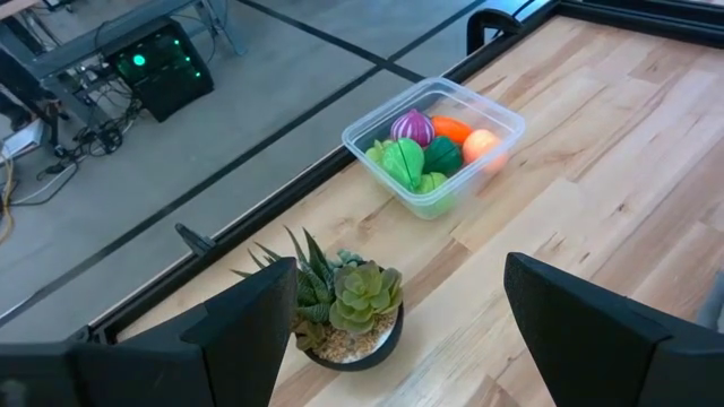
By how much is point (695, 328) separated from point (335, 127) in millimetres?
2023

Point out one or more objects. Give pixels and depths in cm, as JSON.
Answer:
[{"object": "potted plant", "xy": [344, 305], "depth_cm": 31.3}]

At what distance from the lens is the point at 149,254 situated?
5.747ft

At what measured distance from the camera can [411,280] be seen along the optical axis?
15.73 inches

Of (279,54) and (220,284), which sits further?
(279,54)

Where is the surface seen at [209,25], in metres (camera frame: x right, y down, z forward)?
(-1.216, -1.423, 2.841)

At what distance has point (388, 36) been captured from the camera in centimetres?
253.5

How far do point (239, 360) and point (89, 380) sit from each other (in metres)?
0.034

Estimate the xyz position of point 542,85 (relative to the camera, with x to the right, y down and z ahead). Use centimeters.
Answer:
(26.6, -18.3, 54.7)

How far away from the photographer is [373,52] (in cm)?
244.4

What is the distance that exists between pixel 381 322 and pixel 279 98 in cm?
226.0

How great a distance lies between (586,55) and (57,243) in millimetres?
2519

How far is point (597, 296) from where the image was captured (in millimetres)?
74

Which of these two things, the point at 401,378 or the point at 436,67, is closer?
the point at 401,378

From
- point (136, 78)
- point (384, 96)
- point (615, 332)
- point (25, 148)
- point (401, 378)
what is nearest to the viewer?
point (615, 332)

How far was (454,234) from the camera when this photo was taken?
0.423m

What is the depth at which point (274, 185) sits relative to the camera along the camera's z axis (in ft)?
6.046

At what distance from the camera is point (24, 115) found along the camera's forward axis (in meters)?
2.748
